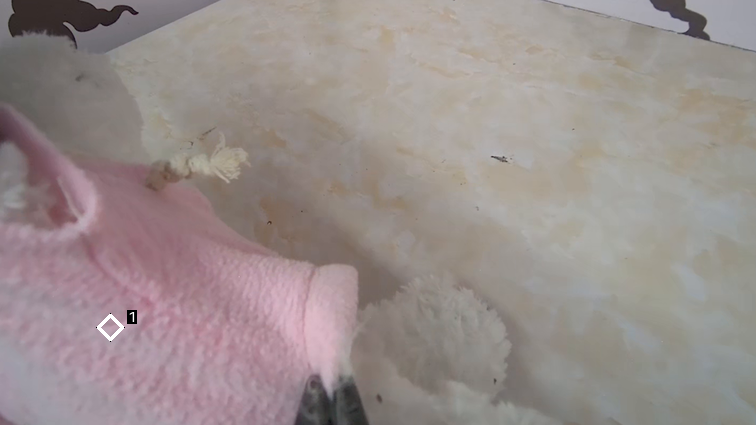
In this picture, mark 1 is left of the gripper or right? Left.
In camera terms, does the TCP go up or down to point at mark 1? Up.
